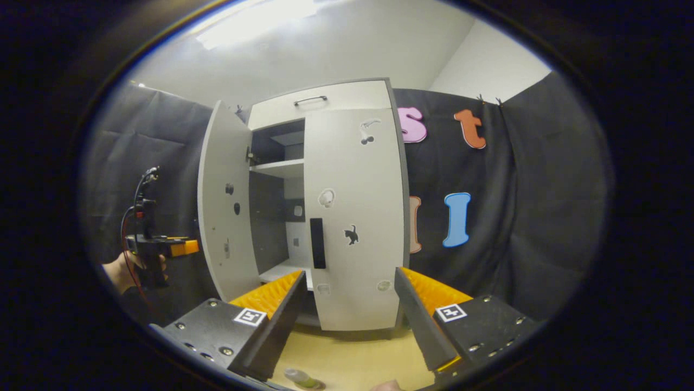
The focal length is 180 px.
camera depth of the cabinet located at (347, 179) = 45 cm
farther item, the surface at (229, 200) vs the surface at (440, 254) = the surface at (440, 254)
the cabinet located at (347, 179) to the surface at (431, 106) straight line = 76 cm
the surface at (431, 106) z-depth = 75 cm
